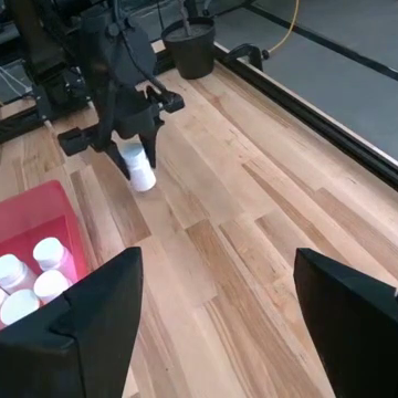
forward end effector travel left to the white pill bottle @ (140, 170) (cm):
42
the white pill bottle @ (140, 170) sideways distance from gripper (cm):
8 to the left
